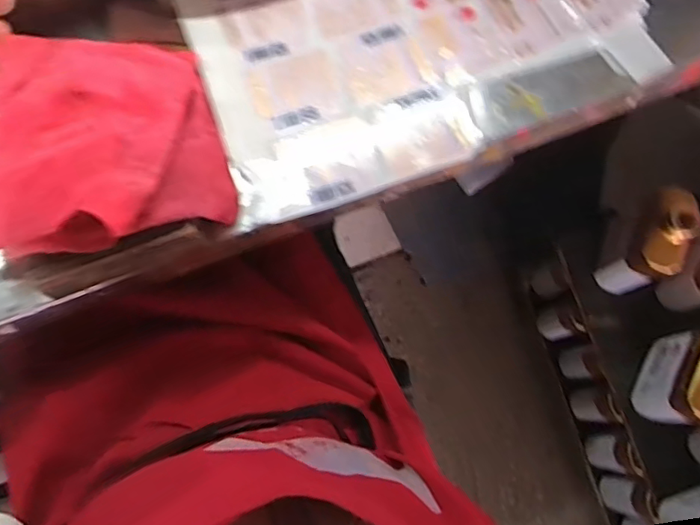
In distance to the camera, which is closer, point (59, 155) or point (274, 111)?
point (59, 155)

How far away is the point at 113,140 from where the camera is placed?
41.3 cm

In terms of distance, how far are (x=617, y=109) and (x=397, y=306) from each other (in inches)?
24.43

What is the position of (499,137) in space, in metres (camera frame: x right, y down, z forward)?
(0.127, -0.107, 0.478)

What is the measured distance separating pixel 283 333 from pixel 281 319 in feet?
0.045

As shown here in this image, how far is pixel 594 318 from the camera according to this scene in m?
0.791

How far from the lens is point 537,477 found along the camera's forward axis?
1007 millimetres

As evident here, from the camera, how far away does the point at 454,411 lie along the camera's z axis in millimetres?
1042

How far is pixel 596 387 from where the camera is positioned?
881mm

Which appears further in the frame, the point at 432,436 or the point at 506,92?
the point at 432,436

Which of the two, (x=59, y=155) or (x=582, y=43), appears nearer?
(x=59, y=155)

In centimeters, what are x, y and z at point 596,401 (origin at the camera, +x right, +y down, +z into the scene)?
(37.9, 21.4, 85.5)

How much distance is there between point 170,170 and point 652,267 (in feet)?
1.863

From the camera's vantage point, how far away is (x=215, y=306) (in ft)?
1.784

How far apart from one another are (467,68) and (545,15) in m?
0.096

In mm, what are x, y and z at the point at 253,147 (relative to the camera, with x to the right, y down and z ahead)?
(-80, -95, 470)

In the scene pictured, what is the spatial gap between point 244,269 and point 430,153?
212 mm

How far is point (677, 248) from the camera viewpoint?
67.4 centimetres

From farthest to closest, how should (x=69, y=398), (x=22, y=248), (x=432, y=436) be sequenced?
(x=432, y=436) > (x=69, y=398) > (x=22, y=248)

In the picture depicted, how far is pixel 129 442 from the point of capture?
454 millimetres

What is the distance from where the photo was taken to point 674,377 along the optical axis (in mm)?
684

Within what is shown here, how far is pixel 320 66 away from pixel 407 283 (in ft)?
2.068

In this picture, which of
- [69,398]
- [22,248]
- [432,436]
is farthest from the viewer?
[432,436]
